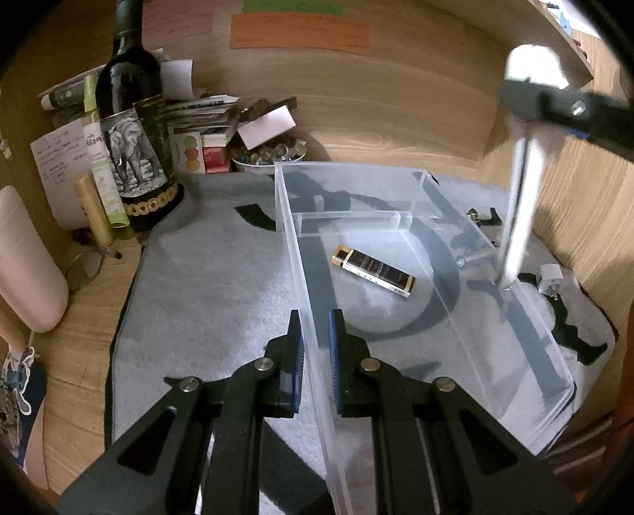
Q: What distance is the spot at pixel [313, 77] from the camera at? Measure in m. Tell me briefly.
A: The spot at pixel [313, 77] sits 0.300m from the camera.
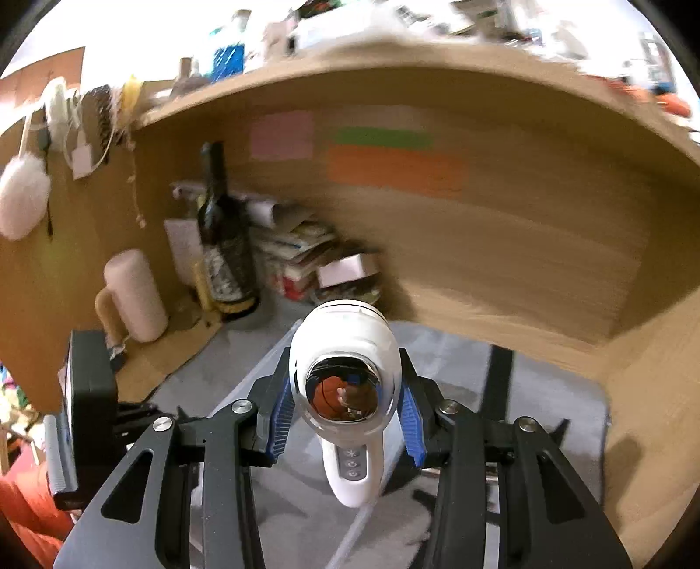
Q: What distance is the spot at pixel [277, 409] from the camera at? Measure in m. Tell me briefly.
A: The spot at pixel [277, 409] sits 0.076m from the camera.
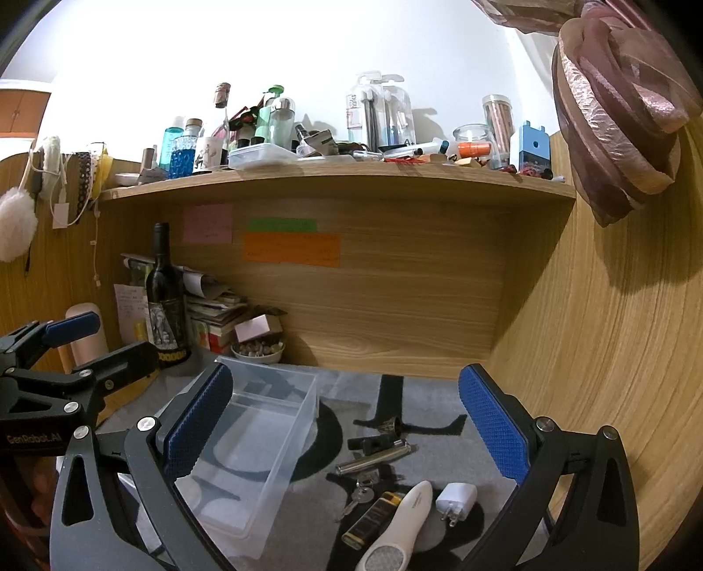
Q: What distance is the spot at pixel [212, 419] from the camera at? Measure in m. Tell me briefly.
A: The spot at pixel [212, 419] sits 0.081m from the camera.
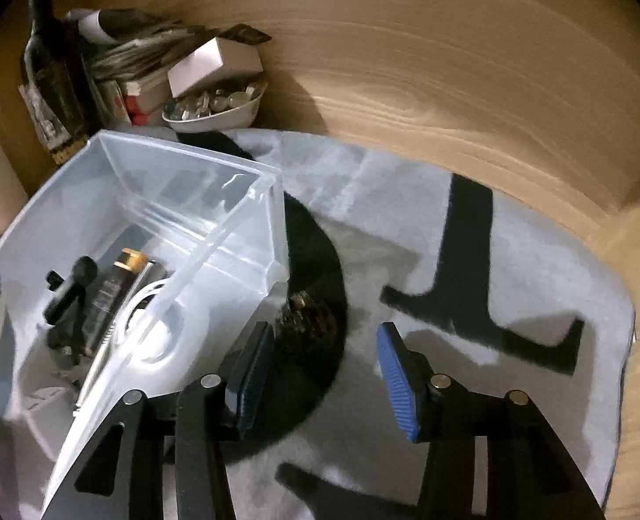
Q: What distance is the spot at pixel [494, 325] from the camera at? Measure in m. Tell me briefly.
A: The spot at pixel [494, 325] sits 0.144m from the camera.
